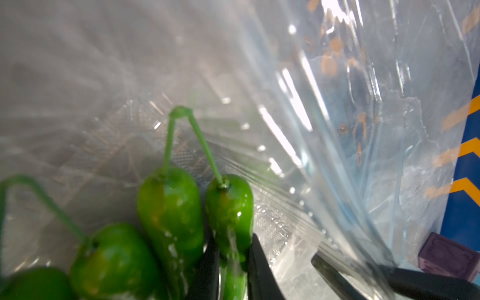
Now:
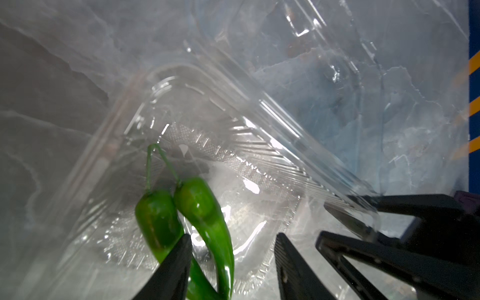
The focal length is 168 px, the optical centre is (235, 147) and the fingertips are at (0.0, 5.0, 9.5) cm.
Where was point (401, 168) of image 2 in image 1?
[392, 208]
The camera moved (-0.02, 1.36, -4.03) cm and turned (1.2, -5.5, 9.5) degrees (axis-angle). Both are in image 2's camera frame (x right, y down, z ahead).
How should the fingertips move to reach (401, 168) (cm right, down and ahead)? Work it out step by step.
Same point in image 1: (392, 208)
Lens distortion: small
Corrected for the turn = (392, 208) rotated by (-1.2, 5.5, -9.5) degrees = (436, 187)
Parallax in x = 436 - 401 = 35 px
Pixels from centre = 436 - 235 = 201 px
Depth = (focal length * move right - pixels from centre * move ahead) / parallax = (168 * (-0.02) - 201 * (-4.03)) / 35 = (-3.36 - (-810.03)) / 35 = 806.67 / 35 = 23.0 cm
Right of the camera: about 22.8 cm
Down from the camera: about 2.7 cm
From the fingertips = (right, down, depth) - fingertips = (22.8, 2.7, 23.0) - (0.0, 5.0, 9.5) = (22.8, -2.3, 13.5) cm
Would closing now pinch that exact spot? no
